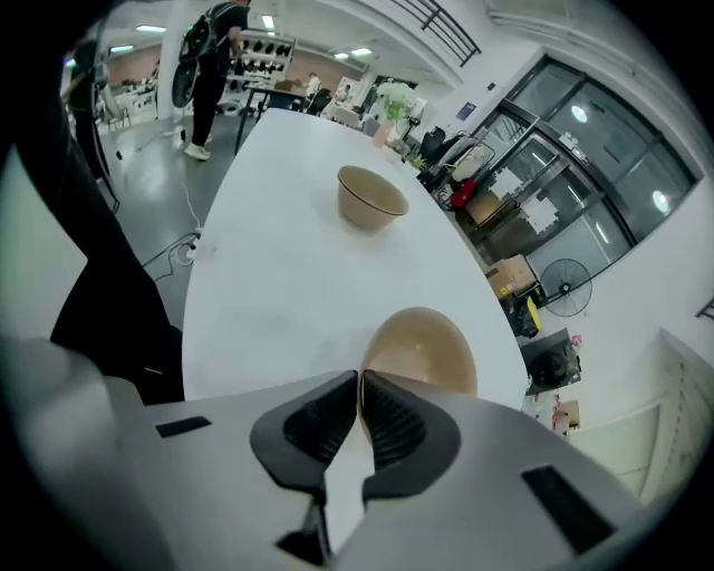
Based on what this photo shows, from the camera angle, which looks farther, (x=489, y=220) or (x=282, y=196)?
(x=489, y=220)

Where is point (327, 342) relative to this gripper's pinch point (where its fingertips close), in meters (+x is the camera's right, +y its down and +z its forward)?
(-0.027, 0.003, 0.063)

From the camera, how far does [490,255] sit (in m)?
3.025

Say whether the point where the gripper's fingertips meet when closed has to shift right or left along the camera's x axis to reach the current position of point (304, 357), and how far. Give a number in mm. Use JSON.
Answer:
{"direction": "left", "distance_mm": 48}

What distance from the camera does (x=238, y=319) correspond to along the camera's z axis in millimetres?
143

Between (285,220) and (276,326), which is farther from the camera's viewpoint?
(285,220)

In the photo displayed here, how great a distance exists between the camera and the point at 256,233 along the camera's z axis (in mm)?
185

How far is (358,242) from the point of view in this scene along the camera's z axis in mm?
256

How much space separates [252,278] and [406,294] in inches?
8.10

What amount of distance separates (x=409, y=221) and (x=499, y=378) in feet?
1.343

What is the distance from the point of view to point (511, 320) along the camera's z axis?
1.925 meters

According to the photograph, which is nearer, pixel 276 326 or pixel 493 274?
pixel 276 326

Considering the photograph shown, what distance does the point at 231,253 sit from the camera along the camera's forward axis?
161mm

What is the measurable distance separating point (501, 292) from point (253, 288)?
3046 millimetres

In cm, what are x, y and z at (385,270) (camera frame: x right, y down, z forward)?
(3.8, -2.8, 25.5)

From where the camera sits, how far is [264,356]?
0.147m

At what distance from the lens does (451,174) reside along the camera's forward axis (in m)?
2.706

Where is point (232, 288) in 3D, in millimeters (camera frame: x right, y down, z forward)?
(-131, -1, 149)

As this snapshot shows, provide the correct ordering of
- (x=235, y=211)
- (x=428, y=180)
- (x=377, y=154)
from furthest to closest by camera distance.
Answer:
(x=428, y=180), (x=377, y=154), (x=235, y=211)

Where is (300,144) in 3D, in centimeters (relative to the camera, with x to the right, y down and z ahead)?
(-15.6, -37.6, 34.8)

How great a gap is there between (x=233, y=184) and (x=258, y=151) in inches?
5.70

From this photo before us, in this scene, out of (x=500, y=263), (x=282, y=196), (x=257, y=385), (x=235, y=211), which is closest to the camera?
(x=257, y=385)

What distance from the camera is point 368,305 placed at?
0.213 meters

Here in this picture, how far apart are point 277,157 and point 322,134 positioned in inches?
12.51

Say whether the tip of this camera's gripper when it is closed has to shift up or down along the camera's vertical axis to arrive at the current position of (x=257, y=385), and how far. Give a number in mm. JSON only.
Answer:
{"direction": "down", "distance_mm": 44}

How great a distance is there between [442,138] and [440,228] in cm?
291.0

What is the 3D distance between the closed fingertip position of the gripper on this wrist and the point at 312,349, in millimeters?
68
